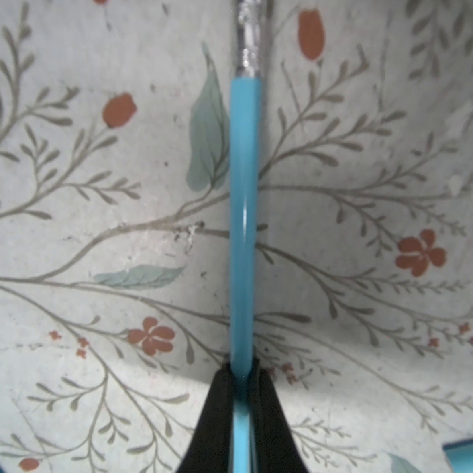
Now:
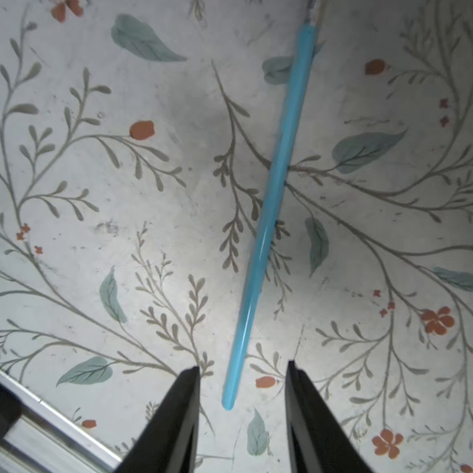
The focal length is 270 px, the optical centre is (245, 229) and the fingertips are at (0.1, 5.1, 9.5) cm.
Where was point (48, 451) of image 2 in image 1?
out of view
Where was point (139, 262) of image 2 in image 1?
out of view
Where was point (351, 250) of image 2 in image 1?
out of view
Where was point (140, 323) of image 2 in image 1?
out of view
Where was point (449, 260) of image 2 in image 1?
[105, 259]
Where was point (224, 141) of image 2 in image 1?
out of view
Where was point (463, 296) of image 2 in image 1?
[158, 296]
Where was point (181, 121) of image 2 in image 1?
out of view
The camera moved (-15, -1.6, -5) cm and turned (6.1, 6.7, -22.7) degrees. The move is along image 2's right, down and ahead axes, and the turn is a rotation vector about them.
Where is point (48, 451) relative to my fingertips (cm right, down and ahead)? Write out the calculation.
In image 1: out of view, so can't triangulate
Depth ≈ 16.3 cm
Right of the camera ≈ -11.9 cm
Down from the camera ≈ 12.5 cm
From the fingertips = (right, down, depth) - fingertips = (-11.9, 12.5, 16.3) - (0.1, 5.1, 9.5) = (-12.0, 7.4, 6.8) cm
If I closed now, would that point be between the fingertips? no
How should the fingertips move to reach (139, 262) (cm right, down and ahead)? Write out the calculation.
In image 1: out of view, so can't triangulate
Depth ≈ 13.2 cm
Right of the camera = (x - centre x) · depth / focal length = (139 - 245) · 13.2 / 270 = -5.2 cm
Down from the camera = (y - centre y) · depth / focal length = (262 - 229) · 13.2 / 270 = 1.6 cm
From the fingertips = (right, down, depth) - fingertips = (-5.2, 1.6, 13.2) - (0.1, 5.1, 9.5) = (-5.3, -3.5, 3.7) cm
If I closed now, would that point be between the fingertips? no
